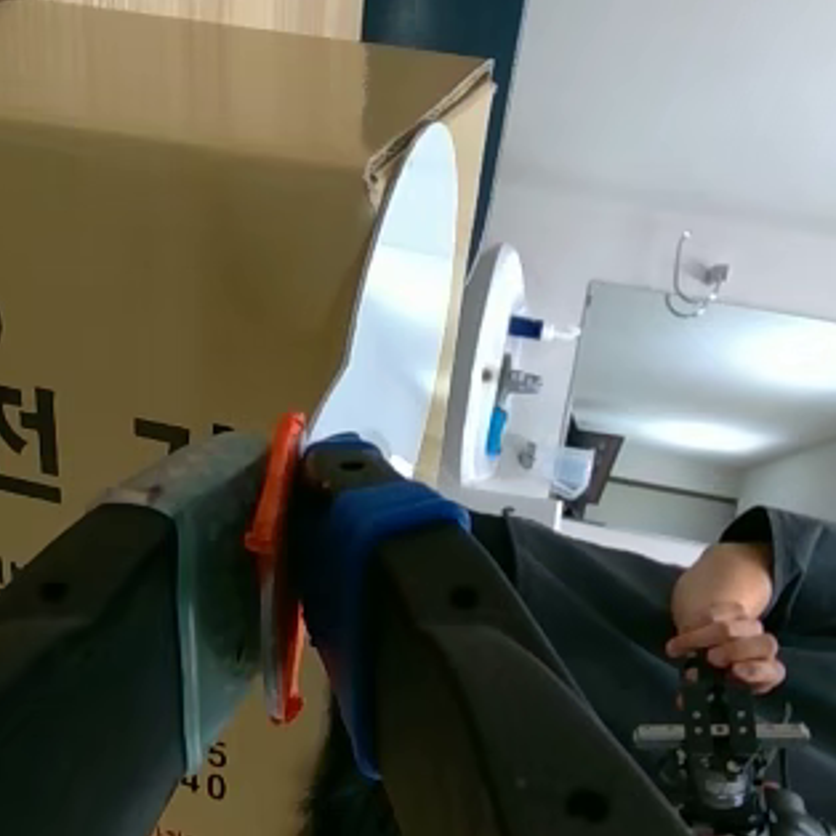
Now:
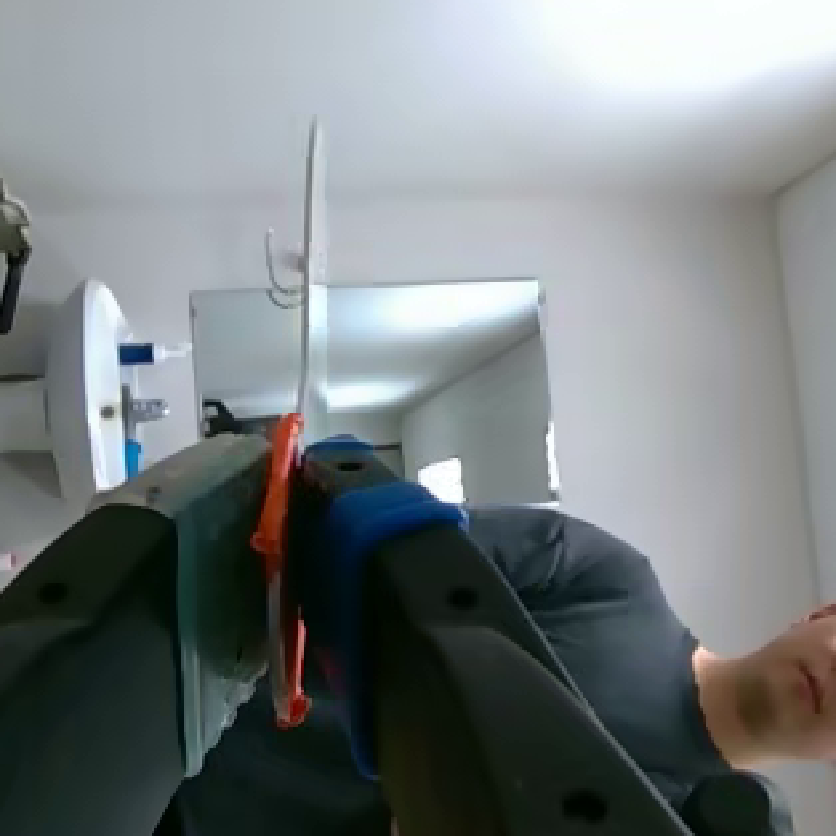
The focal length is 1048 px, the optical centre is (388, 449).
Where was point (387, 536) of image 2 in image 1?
on the gripper
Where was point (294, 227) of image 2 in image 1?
[706, 238]
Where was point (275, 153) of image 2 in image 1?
[716, 158]
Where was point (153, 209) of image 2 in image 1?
[576, 193]
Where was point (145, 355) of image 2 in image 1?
[533, 330]
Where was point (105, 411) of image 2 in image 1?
[485, 373]
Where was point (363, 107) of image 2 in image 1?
[824, 126]
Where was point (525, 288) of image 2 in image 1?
out of view
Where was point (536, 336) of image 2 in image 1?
out of view
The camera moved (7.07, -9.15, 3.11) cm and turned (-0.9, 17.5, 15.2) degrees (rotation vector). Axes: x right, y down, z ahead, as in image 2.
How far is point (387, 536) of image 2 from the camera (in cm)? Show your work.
In image 1: it moves with the camera, so can't triangulate
Estimated depth ≈ 10.3 cm
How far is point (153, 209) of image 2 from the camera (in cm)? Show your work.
In image 1: (576, 193)
Lens distortion: small
Corrected for the turn = (576, 193) rotated by (0.9, -17.5, -15.2) degrees = (180, 177)
Disparity in y = 177 − 209 = -32 px
Pixels from centre = 177 − 449 = -272 px
Depth = (focal length × move down − pixels from centre × move ahead) / disparity = (1048 × (-9.15) − (-272) × 3.11) / (-32) = (-9589.2 − (-845.92)) / (-32) = -8743.28 / (-32) = 273.2 cm
